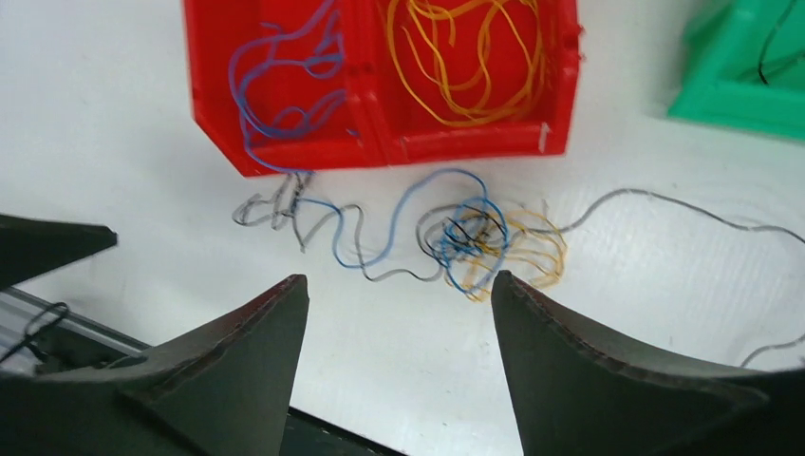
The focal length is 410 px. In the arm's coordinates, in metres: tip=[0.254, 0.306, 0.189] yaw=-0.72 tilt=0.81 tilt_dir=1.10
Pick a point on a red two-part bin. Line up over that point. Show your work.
Red two-part bin: pixel (381, 132)
Spot straight below the gripper: (457, 230)
Offset right in the image ≈ -0.043 m
Offset up in the image ≈ 0.069 m
Image right, in the arm's axes = (cos(yaw), sin(yaw)) = (cos(-0.72), sin(-0.72)) = (0.752, -0.659)
Image up, in the arm's axes = (-sin(yaw), cos(yaw)) = (0.659, 0.752)
Move = offset right * image right + offset up * image up = -0.043 * (0.752, -0.659) + 0.069 * (0.659, 0.752) = (0.013, 0.080) m
New position = tip + move = (0.254, 0.306) + (0.013, 0.080) = (0.267, 0.386) m
Length of the move = sqrt(0.013^2 + 0.080^2) = 0.081 m
Already lined up (within 0.02 m)? 0.081 >= 0.02, so no
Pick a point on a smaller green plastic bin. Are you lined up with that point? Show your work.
Smaller green plastic bin: pixel (744, 32)
Spot straight below the gripper: (457, 230)
Offset right in the image ≈ 0.149 m
Offset up in the image ≈ 0.107 m
Image right, in the arm's axes = (cos(yaw), sin(yaw)) = (cos(-0.72), sin(-0.72)) = (0.752, -0.659)
Image up, in the arm's axes = (-sin(yaw), cos(yaw)) = (0.659, 0.752)
Move = offset right * image right + offset up * image up = 0.149 * (0.752, -0.659) + 0.107 * (0.659, 0.752) = (0.183, -0.018) m
New position = tip + move = (0.254, 0.306) + (0.183, -0.018) = (0.437, 0.288) m
Length of the move = sqrt(0.183^2 + (-0.018)^2) = 0.184 m
Lined up (within 0.02 m)? 0.184 >= 0.02, so no
